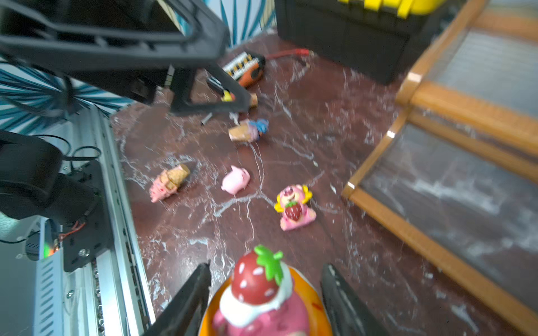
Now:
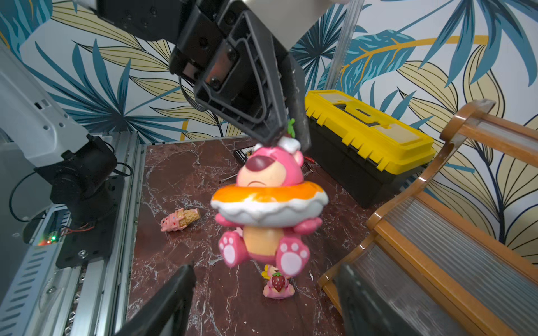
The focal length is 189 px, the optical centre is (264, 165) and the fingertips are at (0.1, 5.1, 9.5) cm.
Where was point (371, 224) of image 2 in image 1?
[405, 97]
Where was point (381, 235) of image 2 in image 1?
[419, 105]
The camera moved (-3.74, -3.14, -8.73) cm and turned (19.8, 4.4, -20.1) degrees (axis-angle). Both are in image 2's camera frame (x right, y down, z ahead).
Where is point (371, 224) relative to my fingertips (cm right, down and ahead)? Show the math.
In image 1: (405, 97)
Lens distortion: small
Without the rotation = (405, 97) rotated by (-19.8, -4.4, 20.1) degrees = (384, 211)
Disparity in x = 384 - 371 = 13 px
Pixels from centre = 384 - 264 = 120 px
Depth = (focal length × move right - pixels from centre × move ahead) / disparity = (189 × (-3.74) - 120 × (-8.73)) / 13 = (-706.86 - (-1047.6)) / 13 = 340.74 / 13 = 26.2 cm
Right of the camera ≈ 14.9 cm
Down from the camera ≈ 7.6 cm
From the fingertips = (right, down, depth) - fingertips = (14.9, 7.6, 26.2) - (0.1, 5.1, 9.5) = (14.8, 2.5, 16.7) cm
Would closing now pinch that exact spot? no
